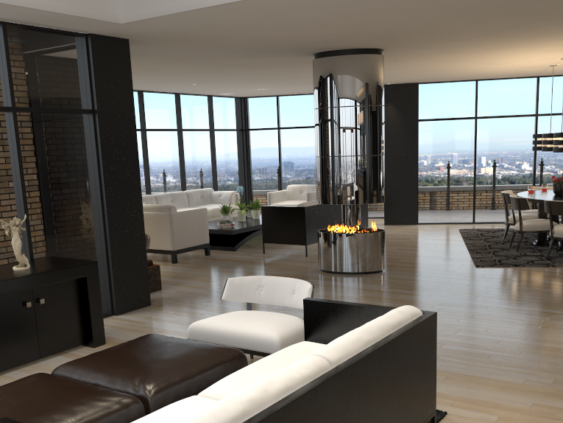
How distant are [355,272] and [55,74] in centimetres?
419

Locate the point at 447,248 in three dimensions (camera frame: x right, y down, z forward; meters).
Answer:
(2.55, 0.57, 9.97)

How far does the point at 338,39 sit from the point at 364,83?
0.92 meters

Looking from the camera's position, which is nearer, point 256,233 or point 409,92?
point 256,233

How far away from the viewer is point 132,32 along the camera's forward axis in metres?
6.36

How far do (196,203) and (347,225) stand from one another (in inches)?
213

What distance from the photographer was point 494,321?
5.82 metres

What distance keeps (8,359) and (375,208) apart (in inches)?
412

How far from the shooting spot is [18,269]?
5.19 metres

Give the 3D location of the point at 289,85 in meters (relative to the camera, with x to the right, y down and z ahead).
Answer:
(0.15, -2.31, 12.32)

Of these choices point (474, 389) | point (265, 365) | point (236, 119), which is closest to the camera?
point (265, 365)

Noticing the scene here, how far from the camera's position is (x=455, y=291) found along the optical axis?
7088 mm

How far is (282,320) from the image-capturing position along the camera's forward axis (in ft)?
14.6

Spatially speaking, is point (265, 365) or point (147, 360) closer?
point (265, 365)

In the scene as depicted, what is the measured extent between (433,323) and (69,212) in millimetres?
4088

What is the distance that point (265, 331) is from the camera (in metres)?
4.25

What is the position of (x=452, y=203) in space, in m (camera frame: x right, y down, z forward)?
(3.40, -0.16, 12.93)

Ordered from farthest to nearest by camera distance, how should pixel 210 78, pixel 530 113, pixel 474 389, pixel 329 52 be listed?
pixel 530 113 > pixel 210 78 > pixel 329 52 > pixel 474 389

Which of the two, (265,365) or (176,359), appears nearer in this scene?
(265,365)

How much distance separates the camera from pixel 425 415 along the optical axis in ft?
10.8

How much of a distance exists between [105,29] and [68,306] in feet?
8.44

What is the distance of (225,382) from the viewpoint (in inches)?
122

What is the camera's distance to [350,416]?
2608 millimetres
